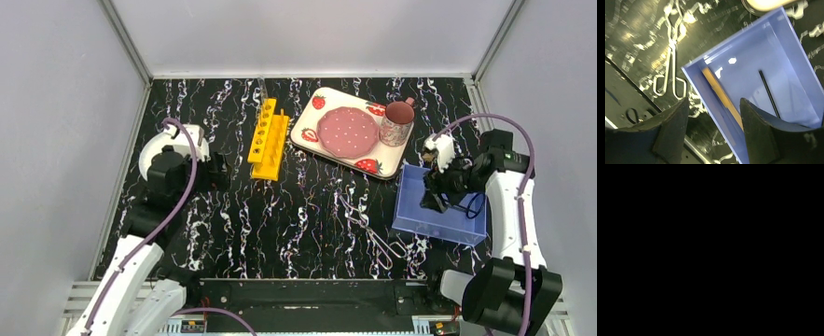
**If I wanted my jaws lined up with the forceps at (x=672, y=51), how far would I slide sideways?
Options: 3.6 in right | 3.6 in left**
3.6 in left

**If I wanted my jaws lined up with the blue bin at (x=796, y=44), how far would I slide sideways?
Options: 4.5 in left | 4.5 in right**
4.5 in right

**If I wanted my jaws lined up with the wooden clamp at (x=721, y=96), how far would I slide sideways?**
0.5 in right.

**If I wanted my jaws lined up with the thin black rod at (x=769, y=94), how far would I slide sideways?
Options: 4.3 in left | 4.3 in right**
4.3 in right

